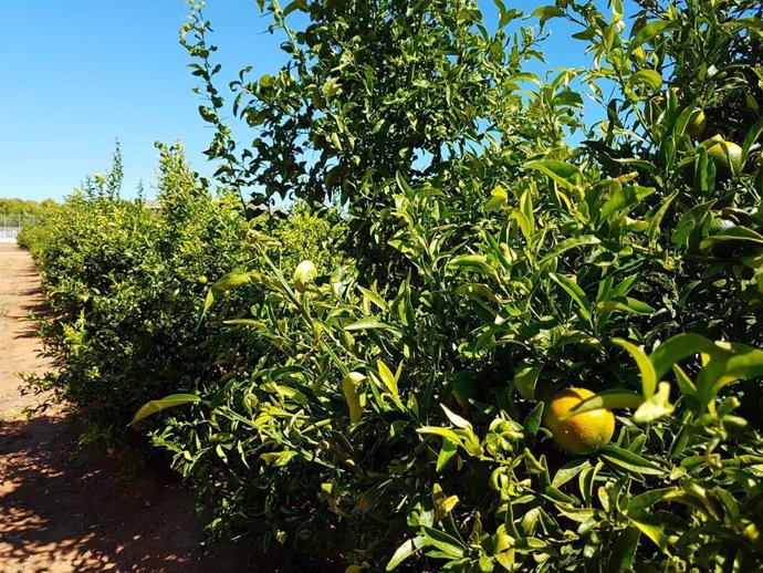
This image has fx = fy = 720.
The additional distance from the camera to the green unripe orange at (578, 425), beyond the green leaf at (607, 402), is 0.175m.
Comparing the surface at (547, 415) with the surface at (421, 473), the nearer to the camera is the surface at (547, 415).
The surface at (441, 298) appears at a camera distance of 0.965m.
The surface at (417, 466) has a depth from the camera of 0.865m.
